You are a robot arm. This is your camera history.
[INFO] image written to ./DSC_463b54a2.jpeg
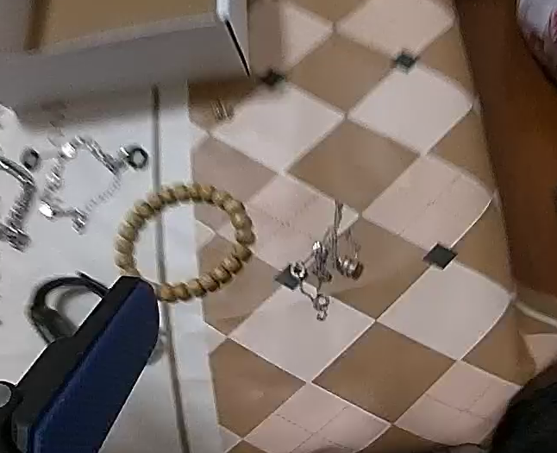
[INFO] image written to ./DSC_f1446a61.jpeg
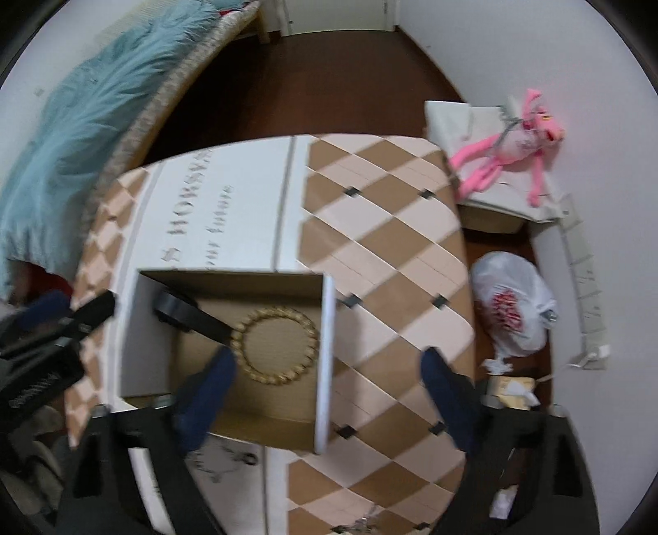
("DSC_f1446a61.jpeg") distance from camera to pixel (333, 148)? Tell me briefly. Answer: Maybe 29 cm.
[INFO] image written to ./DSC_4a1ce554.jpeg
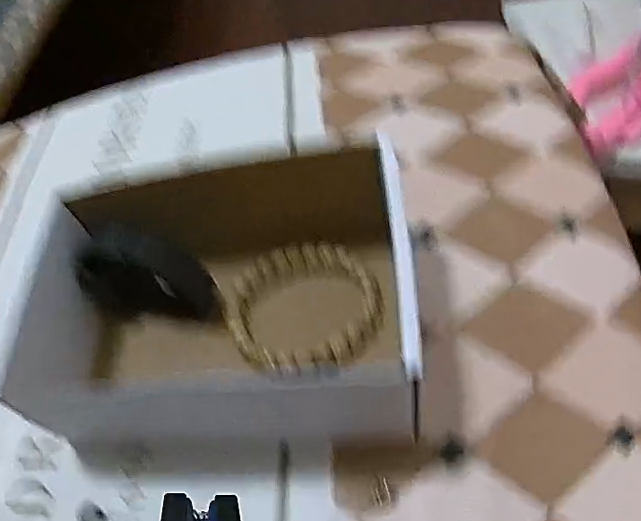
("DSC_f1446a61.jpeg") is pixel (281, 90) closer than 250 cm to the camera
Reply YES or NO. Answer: YES.
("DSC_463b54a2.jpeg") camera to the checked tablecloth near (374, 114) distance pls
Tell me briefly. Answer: About 31 cm from the camera.
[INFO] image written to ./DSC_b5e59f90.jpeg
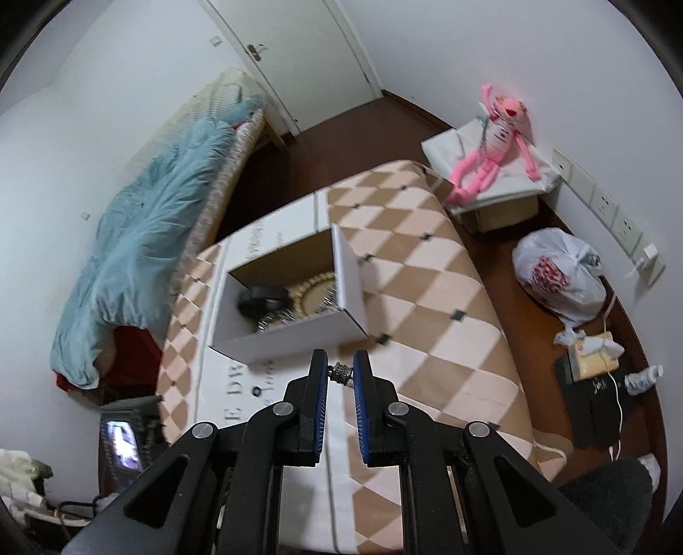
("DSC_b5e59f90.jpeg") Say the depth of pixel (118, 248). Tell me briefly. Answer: About 54 cm.
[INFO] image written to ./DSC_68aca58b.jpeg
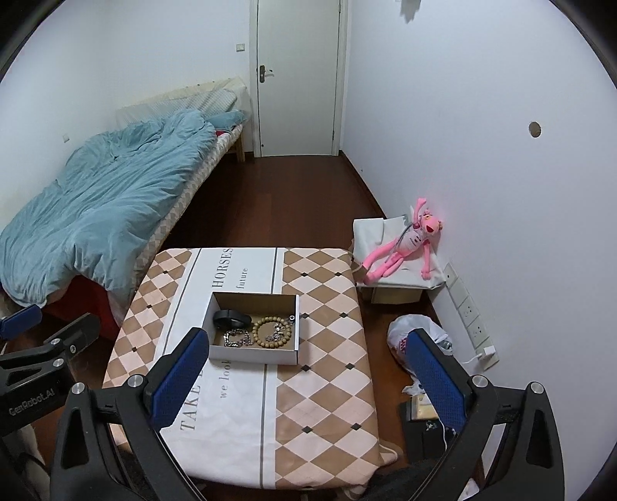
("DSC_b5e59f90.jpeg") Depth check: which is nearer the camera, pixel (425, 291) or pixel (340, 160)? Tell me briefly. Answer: Pixel (425, 291) is in front.
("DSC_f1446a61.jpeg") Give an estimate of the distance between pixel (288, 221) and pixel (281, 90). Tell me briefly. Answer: Around 121 cm.
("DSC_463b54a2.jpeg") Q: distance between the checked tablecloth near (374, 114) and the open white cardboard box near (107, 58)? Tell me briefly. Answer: Just about 16 cm.
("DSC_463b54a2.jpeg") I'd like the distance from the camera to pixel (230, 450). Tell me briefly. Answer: About 29 cm.
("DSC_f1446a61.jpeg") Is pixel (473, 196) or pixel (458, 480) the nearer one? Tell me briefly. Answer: Pixel (458, 480) is nearer.
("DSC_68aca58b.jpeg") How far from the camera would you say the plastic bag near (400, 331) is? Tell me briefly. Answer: About 84 cm.
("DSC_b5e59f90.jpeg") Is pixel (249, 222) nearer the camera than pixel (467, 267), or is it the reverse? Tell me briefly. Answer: Pixel (467, 267), I think.
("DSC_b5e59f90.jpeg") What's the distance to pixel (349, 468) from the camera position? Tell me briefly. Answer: Around 22 cm.
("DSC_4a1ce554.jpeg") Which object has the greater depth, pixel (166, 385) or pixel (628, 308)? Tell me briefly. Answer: Pixel (628, 308) lies farther out.
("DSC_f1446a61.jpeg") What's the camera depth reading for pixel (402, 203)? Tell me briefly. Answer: The camera is 26 cm from pixel (402, 203).
